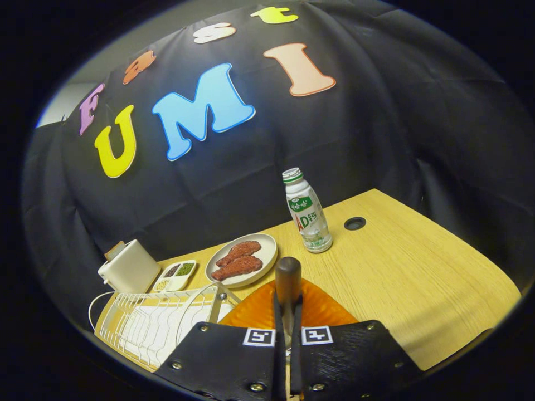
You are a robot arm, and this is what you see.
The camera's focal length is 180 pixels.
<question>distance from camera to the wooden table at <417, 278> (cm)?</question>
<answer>roughly 20.2 cm</answer>
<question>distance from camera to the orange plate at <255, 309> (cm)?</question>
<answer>roughly 9.3 cm</answer>
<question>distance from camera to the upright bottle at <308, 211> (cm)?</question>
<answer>roughly 32.4 cm</answer>
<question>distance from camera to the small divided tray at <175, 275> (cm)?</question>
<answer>roughly 43.4 cm</answer>
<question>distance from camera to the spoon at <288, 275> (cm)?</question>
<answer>roughly 9.2 cm</answer>
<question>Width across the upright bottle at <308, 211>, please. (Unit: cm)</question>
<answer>roughly 5.8 cm</answer>
